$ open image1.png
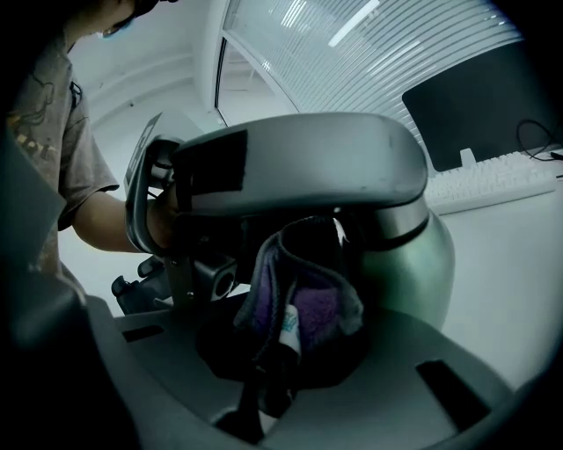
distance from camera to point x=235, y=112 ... 1.547 m
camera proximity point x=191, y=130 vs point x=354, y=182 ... point x=354, y=182
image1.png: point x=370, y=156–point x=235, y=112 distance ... 2.348 m
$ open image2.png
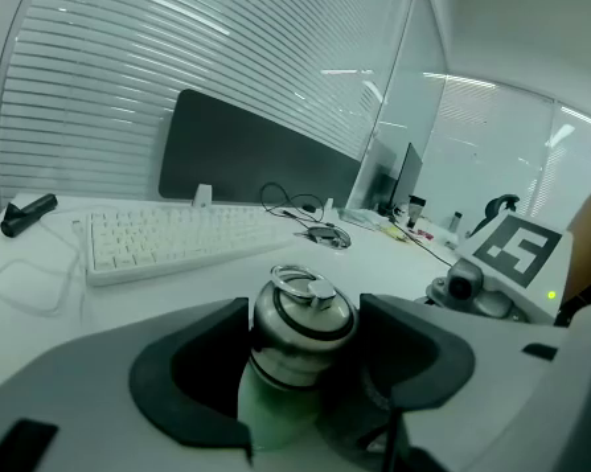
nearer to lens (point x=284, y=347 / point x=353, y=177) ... point x=284, y=347
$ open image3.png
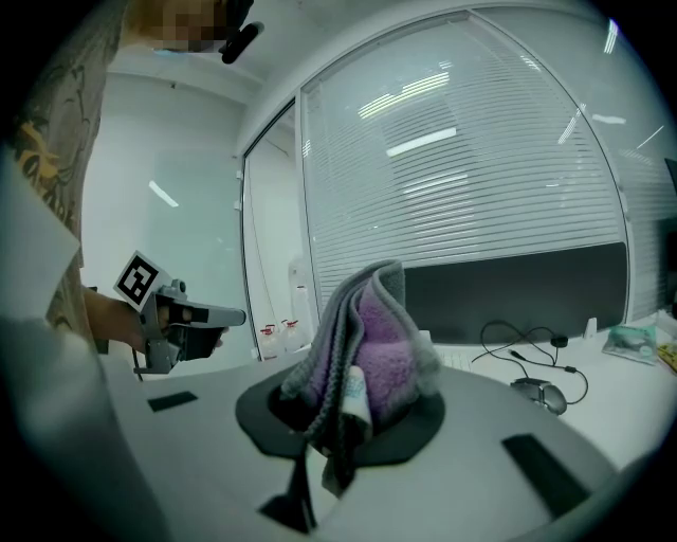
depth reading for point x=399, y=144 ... 0.485 m
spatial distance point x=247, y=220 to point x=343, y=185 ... 1.373 m
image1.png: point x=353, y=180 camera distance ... 0.039 m
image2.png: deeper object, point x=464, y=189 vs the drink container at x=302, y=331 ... point x=464, y=189
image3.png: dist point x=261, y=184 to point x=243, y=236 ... 0.884 m
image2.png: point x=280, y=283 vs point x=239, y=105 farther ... point x=239, y=105
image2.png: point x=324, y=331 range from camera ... 0.082 m
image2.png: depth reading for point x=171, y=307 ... 0.207 m
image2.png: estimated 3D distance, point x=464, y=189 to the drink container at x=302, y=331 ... 2.294 m
